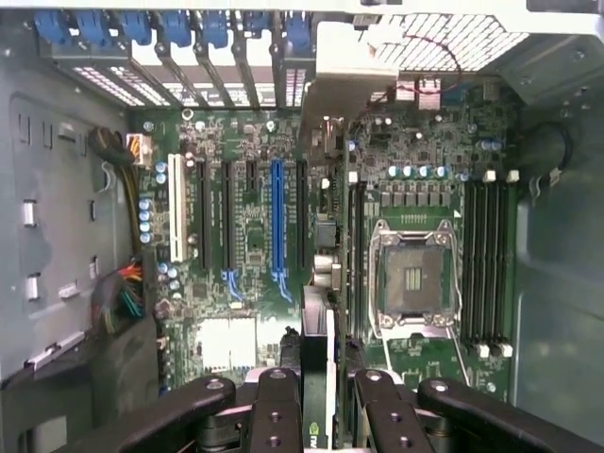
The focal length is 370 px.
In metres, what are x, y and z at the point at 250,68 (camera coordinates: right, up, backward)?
(-0.030, 0.095, -0.217)

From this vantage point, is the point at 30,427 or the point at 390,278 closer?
the point at 30,427

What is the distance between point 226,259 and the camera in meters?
0.308

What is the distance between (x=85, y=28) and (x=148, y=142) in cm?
12.0

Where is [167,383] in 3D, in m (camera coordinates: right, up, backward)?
(-0.116, -0.132, -0.320)

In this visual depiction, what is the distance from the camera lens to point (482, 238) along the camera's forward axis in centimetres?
31.9

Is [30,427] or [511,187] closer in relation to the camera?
[30,427]

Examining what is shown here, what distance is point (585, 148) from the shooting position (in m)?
0.247

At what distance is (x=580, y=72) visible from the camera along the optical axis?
0.211 m

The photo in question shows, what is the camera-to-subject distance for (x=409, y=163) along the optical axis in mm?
315

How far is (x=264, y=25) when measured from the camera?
19.2cm

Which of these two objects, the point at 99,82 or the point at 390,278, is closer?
the point at 99,82

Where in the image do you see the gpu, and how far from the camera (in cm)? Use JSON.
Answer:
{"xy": [319, 325], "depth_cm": 13.2}

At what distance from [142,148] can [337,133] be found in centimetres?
20.2

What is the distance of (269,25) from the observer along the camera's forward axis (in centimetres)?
19.2

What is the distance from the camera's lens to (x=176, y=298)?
314 millimetres

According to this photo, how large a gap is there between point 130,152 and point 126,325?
125mm

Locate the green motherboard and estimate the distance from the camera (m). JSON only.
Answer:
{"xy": [246, 246], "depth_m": 0.314}

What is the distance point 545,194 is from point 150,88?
0.998 feet
